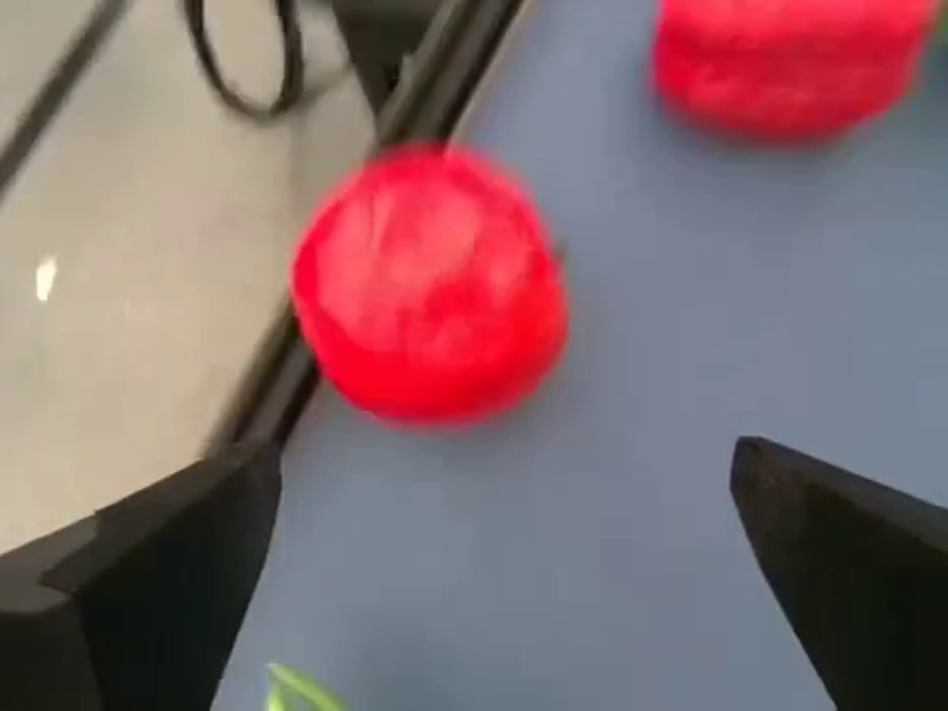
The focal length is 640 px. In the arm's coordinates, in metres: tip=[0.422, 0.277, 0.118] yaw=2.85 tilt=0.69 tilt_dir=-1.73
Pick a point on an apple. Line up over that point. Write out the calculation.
Apple: pixel (427, 283)
Where the gripper would land: (516, 525)
Error right in the image ≈ -0.019 m
Error up in the image ≈ 0.053 m
Image right, in the arm's axes = (cos(yaw), sin(yaw)) = (cos(2.85), sin(2.85)) = (-0.958, 0.287)
Image up, in the arm's axes = (-sin(yaw), cos(yaw)) = (-0.287, -0.958)
Move = error right * image right + error up * image up = -0.019 * (-0.958, 0.287) + 0.053 * (-0.287, -0.958) = (0.003, -0.056) m
Goal = tip + move = (0.422, 0.277) + (0.003, -0.056) = (0.425, 0.221) m
Distance to move = sqrt(0.003^2 + (-0.056)^2) = 0.056 m
Already lined up (within 0.02 m)? 0.056 >= 0.02, so no
